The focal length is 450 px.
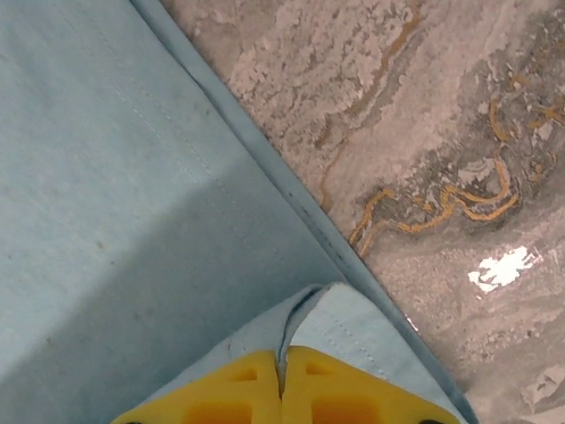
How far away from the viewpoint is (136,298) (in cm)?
16.0

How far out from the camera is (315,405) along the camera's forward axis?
2.77 inches

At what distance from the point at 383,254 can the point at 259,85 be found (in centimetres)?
6.9

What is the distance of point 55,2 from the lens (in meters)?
0.13

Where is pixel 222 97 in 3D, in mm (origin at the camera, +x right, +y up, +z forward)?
(-19, 36, 138)

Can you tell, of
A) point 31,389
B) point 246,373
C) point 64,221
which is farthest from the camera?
point 31,389

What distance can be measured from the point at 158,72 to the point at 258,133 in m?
0.04

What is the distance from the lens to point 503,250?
14.8 centimetres

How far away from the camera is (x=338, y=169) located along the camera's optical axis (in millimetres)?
143

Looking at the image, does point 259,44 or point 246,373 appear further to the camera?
point 259,44

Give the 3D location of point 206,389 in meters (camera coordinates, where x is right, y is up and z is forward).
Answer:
(-0.013, -0.030, 0.075)

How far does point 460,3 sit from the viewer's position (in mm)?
127

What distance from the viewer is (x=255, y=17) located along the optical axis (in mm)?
131

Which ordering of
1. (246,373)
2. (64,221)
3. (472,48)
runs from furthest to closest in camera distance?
(64,221) → (472,48) → (246,373)

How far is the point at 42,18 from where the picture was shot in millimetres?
134

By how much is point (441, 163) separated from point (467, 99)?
2.1 cm

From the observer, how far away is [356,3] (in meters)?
0.13

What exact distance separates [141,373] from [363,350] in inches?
3.31

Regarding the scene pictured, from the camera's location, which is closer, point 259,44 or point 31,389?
point 259,44

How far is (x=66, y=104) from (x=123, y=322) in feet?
0.26

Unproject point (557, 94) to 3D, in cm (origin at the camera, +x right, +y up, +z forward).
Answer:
(8.3, 3.5, 13.3)

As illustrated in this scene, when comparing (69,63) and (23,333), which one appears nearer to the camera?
(69,63)
